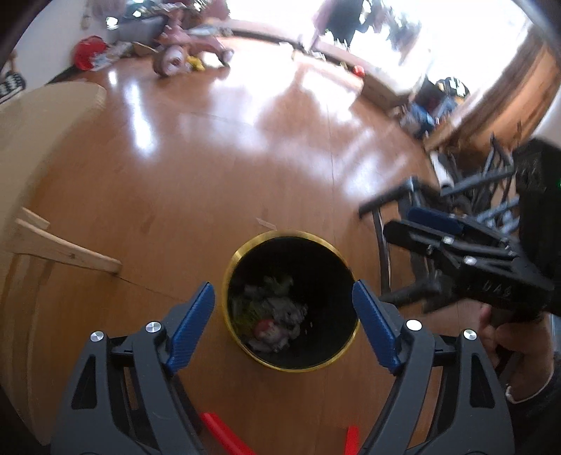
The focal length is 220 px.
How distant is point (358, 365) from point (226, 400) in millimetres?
388

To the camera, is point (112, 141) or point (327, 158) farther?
point (327, 158)

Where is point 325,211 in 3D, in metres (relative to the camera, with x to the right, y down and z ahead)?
(0.164, -0.056, 0.778)

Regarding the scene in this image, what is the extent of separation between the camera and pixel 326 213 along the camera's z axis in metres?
0.78

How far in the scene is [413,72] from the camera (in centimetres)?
169.7

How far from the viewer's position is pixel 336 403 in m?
0.44

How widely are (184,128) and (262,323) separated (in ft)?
2.66

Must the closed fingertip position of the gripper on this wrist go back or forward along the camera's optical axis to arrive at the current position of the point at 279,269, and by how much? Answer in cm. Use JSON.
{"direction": "forward", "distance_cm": 35.1}

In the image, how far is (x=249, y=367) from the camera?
0.44m

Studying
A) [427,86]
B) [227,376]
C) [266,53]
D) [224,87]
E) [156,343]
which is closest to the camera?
[156,343]

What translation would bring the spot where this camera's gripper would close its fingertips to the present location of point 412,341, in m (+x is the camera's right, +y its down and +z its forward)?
(0.049, 0.008, -0.070)

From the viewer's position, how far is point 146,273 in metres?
0.47

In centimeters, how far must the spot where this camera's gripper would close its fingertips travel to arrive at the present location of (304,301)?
41.1

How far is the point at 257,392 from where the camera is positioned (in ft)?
1.35

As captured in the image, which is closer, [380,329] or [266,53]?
[380,329]

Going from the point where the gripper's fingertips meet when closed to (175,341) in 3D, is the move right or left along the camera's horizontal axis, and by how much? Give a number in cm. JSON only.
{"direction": "left", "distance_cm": 3.9}

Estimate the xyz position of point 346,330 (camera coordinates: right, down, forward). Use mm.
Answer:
(119, 188, 347)

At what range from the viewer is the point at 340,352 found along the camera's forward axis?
297 mm

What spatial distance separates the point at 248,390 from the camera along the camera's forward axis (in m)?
0.41

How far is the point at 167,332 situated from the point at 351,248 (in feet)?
2.38

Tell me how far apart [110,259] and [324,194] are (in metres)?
0.76

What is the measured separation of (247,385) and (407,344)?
505 mm

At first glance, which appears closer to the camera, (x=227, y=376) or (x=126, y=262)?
(x=227, y=376)

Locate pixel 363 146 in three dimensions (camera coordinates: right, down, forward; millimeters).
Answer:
(486, -477, 1149)

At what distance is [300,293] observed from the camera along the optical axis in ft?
1.67

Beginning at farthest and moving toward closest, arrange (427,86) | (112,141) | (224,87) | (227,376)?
1. (427,86)
2. (224,87)
3. (112,141)
4. (227,376)

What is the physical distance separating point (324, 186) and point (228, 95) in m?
0.76
